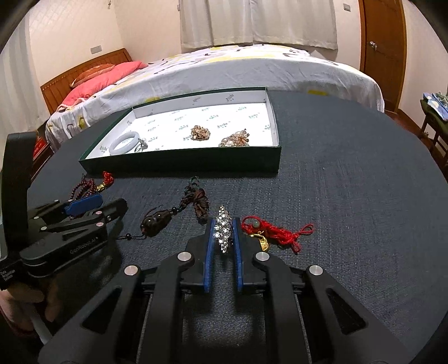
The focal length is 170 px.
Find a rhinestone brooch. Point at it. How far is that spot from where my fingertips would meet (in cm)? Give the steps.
Where the fingertips would meet: pixel (225, 228), depth: about 12.9 cm
Rhinestone brooch: pixel (223, 233), depth: about 12.0 cm
Forward = object depth - fingertip depth = 12.0 - 12.9 = -0.9 cm
Right of the fingertips: about -0.1 cm
Down from the fingertips: about 0.1 cm
Distance = sqrt(forward^2 + right^2 + down^2) = sqrt((-0.9)^2 + (-0.1)^2 + 0.1^2) = 0.9 cm
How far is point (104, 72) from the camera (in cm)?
101.4
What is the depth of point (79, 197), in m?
0.204
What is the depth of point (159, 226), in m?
0.154
